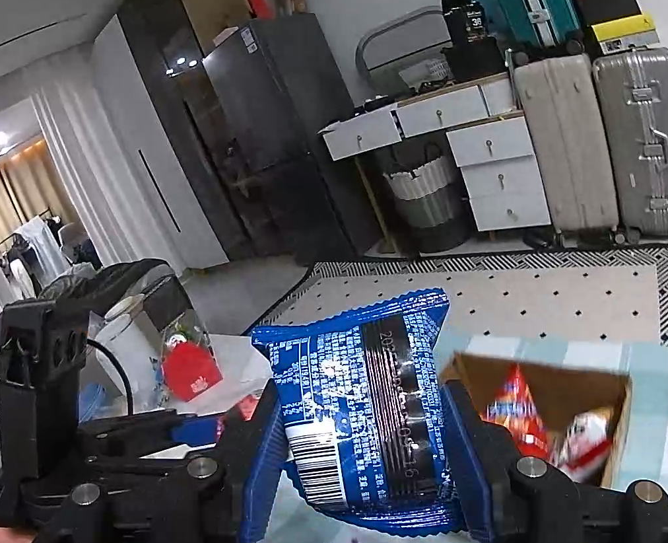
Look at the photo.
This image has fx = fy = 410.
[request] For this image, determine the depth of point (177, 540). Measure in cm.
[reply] About 5.5 cm.
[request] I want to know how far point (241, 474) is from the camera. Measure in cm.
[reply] About 7.6 cm.
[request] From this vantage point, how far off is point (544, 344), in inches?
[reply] About 21.5 in.
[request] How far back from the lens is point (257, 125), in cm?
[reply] About 235.4 cm.
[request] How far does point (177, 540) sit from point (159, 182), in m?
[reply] About 3.756 m.
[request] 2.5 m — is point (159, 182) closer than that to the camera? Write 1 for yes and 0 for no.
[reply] 0
